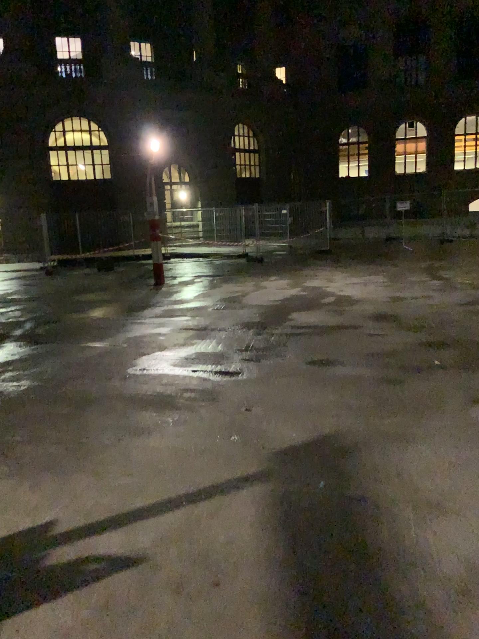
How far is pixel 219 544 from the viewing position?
209 centimetres

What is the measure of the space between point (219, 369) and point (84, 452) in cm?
182

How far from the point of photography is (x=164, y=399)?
12.8 feet

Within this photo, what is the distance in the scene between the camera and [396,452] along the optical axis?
9.32 ft

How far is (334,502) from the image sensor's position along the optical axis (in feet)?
7.77

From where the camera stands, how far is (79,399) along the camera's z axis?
13.0 ft

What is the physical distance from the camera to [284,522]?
7.30ft

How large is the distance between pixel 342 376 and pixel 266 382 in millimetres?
609

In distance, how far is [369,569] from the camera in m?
1.91

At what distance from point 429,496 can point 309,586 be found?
2.69 feet

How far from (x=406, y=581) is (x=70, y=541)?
1.31 metres

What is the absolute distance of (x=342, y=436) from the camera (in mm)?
3074

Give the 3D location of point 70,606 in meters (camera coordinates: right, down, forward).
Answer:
(-0.57, 1.00, 1.80)

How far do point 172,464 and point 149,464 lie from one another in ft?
0.40

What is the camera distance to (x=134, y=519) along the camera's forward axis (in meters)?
2.30

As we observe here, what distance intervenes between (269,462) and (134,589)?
3.52ft

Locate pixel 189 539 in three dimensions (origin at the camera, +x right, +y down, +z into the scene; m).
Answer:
(-0.20, 0.91, 2.13)

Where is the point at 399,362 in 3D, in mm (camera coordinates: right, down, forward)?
(1397, 430, 4621)
